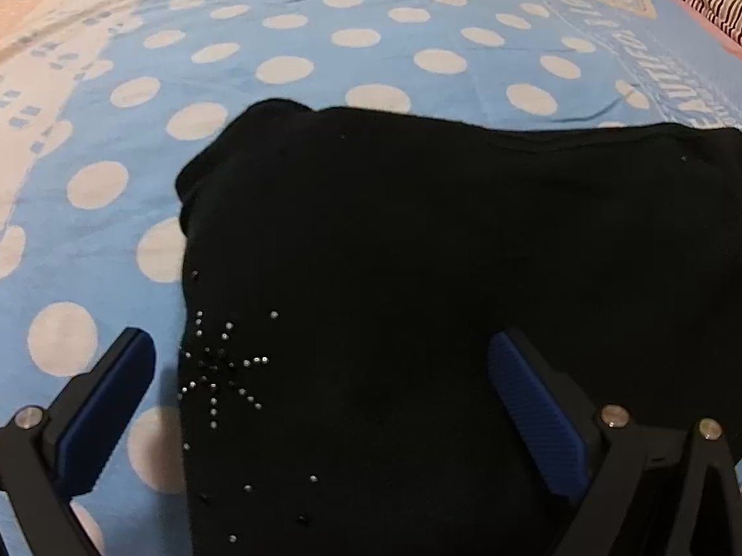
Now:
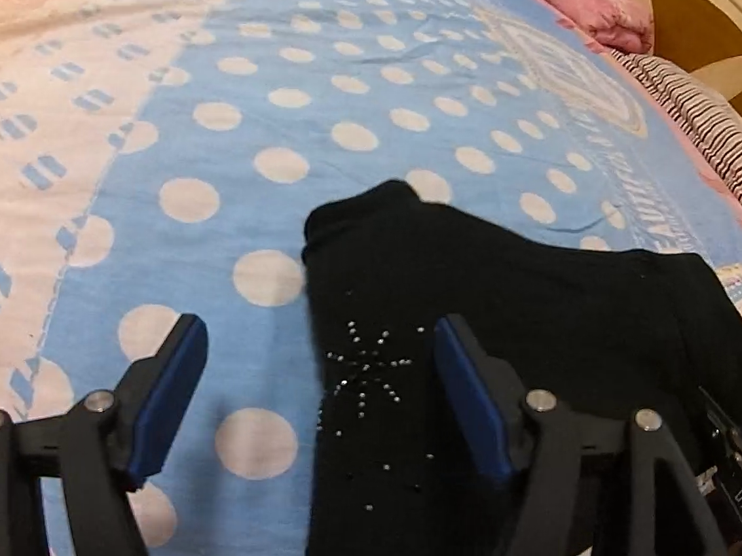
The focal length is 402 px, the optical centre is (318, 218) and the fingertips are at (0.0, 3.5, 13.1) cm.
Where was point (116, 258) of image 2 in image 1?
[27, 263]
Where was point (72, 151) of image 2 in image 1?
[0, 170]
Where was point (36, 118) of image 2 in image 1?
out of view
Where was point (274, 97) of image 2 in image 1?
[198, 57]
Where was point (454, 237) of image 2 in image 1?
[365, 152]
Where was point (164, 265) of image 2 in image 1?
[71, 259]
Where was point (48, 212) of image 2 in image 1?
out of view
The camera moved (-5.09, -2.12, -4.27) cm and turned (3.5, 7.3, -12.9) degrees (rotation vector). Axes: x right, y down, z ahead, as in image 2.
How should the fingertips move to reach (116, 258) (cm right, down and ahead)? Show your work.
Match in image 1: (27, 263)
Lens distortion: too large to triangulate
Depth by eye ≈ 16.3 cm
Right of the camera ≈ -9.0 cm
Down from the camera ≈ 1.8 cm
Offset = (right, down, depth) − fingertips = (-9.0, 1.8, 16.3) − (0.0, 3.5, 13.1) = (-9.0, -1.7, 3.2) cm
If I closed now, would that point be between the fingertips? no
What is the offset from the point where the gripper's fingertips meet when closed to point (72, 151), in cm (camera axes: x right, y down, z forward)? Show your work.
Match in image 1: (0, 170)
Lens distortion: too large to triangulate
Depth by eye ≈ 19.6 cm
Right of the camera ≈ -14.0 cm
Down from the camera ≈ -3.8 cm
Offset = (right, down, depth) − fingertips = (-14.0, -3.8, 19.6) − (0.0, 3.5, 13.1) = (-14.0, -7.3, 6.5) cm
If I closed now, would that point be between the fingertips? no
